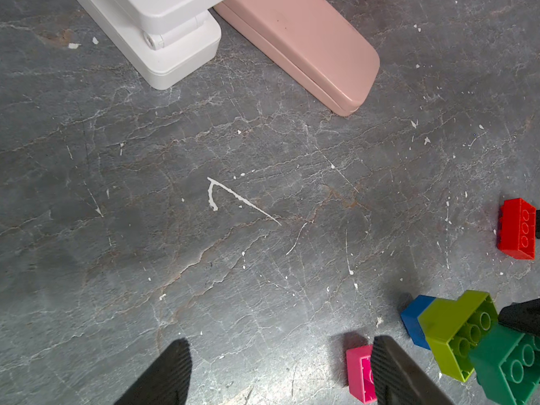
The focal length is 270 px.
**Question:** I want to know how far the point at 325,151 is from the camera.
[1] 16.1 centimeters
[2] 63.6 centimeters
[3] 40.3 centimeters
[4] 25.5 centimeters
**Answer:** 4

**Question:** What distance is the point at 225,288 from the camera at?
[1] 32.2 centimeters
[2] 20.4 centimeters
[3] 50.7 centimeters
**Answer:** 2

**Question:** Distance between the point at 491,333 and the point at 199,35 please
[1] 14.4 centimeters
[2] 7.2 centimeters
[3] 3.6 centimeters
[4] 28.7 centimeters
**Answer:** 4

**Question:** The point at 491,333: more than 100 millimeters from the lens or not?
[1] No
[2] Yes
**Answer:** 2

